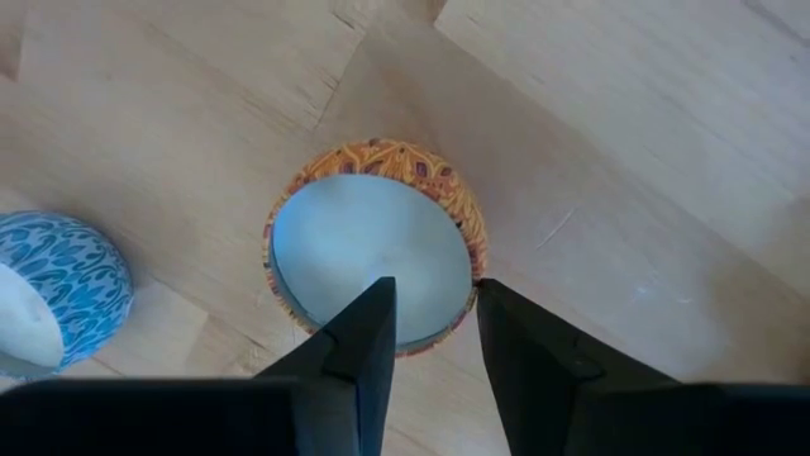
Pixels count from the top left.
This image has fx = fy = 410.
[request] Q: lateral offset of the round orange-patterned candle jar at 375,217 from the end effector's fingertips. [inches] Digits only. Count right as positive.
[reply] -0.7
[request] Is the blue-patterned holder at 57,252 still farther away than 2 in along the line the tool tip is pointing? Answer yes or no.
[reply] No.
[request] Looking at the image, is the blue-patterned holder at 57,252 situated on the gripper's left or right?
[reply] left
